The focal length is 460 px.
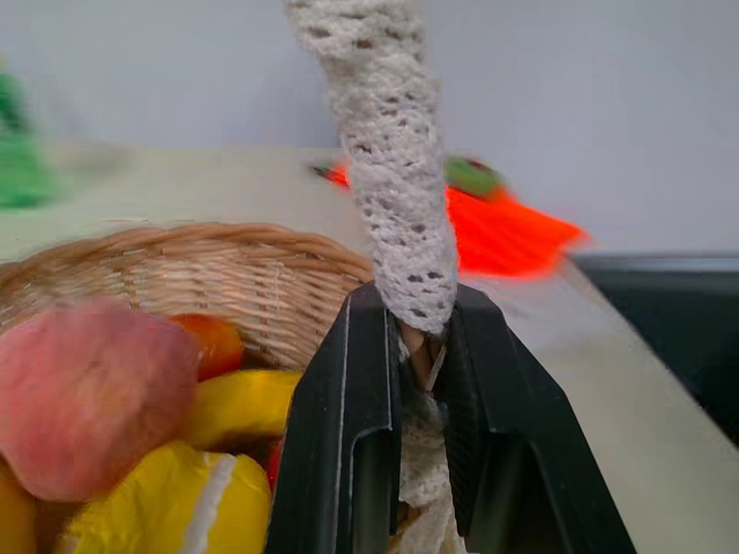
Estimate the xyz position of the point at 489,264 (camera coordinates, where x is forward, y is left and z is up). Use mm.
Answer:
(400, -110, 10)

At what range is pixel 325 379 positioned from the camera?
6.4 cm

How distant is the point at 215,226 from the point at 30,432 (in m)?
0.121

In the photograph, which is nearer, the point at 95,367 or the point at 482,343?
the point at 482,343

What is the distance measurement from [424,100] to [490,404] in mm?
43

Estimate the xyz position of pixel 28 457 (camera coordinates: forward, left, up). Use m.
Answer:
(0.138, 0.103, -0.056)

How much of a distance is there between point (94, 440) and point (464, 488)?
0.414 ft

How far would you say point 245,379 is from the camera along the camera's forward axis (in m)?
0.202

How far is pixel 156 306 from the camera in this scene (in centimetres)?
23.2

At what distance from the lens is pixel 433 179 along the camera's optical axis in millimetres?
68

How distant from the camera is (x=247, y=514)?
0.501ft

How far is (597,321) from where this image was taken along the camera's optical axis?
0.355 m

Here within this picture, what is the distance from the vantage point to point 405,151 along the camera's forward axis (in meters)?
0.066

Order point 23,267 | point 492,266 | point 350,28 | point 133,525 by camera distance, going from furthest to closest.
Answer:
point 492,266, point 23,267, point 133,525, point 350,28

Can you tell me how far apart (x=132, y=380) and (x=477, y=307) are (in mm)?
126

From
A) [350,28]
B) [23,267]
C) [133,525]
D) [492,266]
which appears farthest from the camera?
[492,266]

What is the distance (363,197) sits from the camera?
0.069 m

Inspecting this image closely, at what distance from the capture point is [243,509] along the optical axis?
0.153 metres

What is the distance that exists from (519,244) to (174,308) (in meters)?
0.303

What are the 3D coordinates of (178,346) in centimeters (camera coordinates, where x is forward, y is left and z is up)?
(17.1, 7.0, -2.7)

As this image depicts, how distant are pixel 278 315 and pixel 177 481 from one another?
102mm

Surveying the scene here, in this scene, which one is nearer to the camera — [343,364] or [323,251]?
[343,364]

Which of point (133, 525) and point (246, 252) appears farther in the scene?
point (246, 252)
